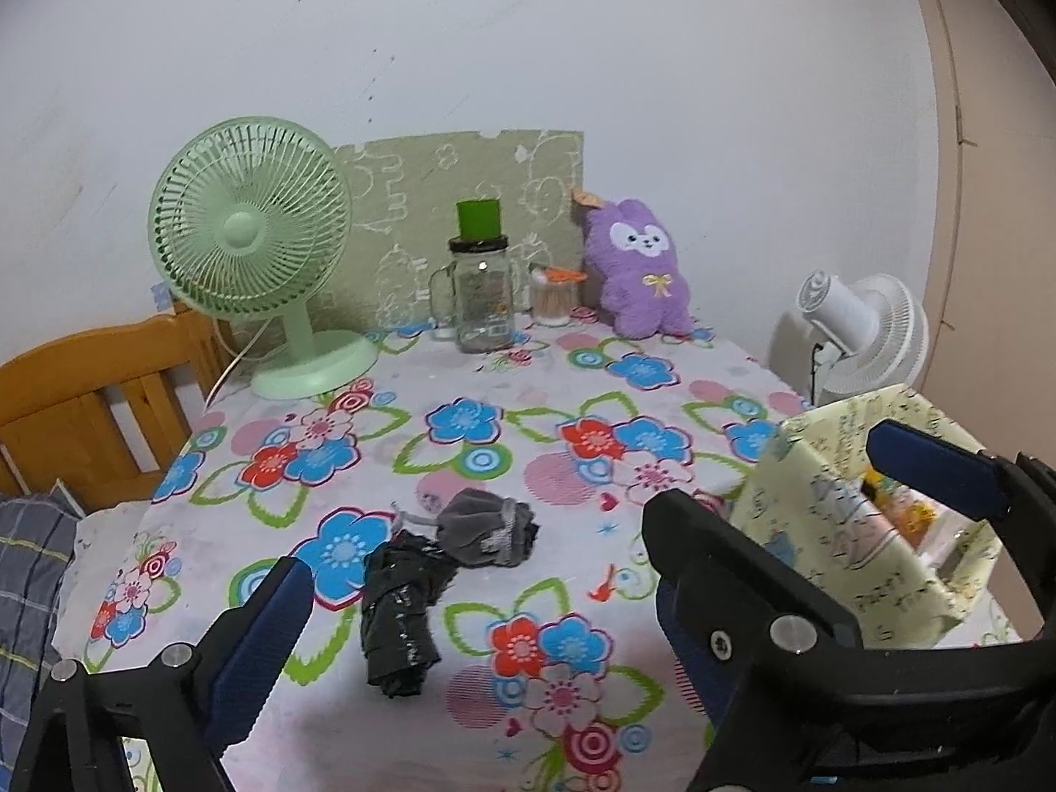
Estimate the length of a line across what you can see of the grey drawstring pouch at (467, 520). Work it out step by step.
Actual span ~ 5.1 cm
Opposite edges: (467, 488), (467, 567)
Apparent span = 567 - 488 = 79 px
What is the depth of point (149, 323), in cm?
53.0
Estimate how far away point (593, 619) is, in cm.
24.1
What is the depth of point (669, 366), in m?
0.494
